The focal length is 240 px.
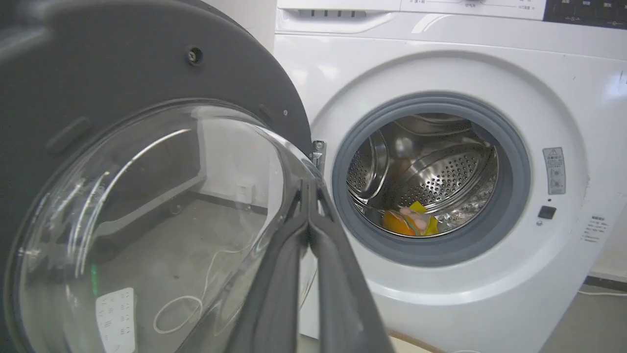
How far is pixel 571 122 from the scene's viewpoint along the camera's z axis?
331mm

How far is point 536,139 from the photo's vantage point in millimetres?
361

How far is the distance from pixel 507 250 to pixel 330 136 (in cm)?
39.1

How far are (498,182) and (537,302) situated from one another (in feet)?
0.79

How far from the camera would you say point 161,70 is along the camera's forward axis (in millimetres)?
182

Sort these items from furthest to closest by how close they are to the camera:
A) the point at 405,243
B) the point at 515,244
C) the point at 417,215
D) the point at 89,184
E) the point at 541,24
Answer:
the point at 417,215 > the point at 405,243 > the point at 515,244 > the point at 541,24 > the point at 89,184

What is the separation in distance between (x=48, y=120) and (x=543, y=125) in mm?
563

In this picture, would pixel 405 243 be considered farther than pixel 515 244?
Yes

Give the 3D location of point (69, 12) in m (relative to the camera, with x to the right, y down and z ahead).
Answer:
(-0.143, -0.094, 0.131)

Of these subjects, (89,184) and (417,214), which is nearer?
(89,184)

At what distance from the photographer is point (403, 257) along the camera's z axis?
1.619 ft

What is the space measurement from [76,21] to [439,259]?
58.4 centimetres

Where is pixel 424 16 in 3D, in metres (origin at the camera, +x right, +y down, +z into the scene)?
(0.166, -0.225, 0.339)

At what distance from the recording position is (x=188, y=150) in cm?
21.6

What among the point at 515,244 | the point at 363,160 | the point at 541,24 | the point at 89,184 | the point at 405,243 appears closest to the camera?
the point at 89,184

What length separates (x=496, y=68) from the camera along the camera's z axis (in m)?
0.34

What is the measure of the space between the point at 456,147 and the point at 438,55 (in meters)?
0.43

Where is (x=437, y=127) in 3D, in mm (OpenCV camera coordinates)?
(367, -126, 690)

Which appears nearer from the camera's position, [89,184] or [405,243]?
[89,184]

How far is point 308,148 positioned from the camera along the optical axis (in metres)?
0.40

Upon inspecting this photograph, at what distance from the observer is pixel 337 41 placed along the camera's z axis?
383 mm

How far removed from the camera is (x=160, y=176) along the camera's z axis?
202 mm

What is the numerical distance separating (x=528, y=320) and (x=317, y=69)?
0.62m
